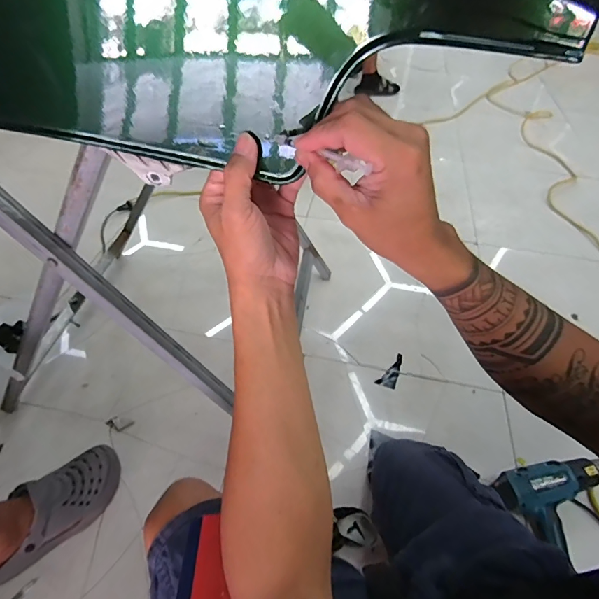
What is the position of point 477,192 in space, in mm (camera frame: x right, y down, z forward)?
(727, -439, 1652)

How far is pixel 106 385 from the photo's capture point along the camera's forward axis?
0.944m

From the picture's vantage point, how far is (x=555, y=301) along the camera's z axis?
1270 mm

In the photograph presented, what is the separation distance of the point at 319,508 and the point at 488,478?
72.2cm

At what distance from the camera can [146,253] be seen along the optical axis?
1.252 metres

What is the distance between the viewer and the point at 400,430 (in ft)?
3.004

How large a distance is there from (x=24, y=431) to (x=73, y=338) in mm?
221

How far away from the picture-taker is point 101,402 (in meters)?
0.923

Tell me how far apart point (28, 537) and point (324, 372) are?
25.51 inches

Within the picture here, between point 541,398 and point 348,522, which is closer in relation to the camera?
point 541,398

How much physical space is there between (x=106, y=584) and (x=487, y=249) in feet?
4.676

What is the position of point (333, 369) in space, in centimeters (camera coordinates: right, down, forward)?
(8.5, 17.4, 101.0)

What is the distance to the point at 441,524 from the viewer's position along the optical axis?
0.571m

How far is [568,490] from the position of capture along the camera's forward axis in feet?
2.508

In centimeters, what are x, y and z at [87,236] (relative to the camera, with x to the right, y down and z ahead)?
(-67.2, -19.8, 128.0)

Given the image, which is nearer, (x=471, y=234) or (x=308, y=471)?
(x=308, y=471)

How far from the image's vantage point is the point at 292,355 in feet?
1.031

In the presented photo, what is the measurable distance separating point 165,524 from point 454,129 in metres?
2.023

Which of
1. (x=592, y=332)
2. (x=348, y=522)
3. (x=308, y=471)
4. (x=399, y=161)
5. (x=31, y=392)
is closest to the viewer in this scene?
(x=399, y=161)

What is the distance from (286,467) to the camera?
11.21 inches

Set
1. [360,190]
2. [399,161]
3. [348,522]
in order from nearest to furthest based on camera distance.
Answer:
1. [399,161]
2. [360,190]
3. [348,522]

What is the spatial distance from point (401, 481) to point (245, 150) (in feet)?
2.018

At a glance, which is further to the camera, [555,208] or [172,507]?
[555,208]
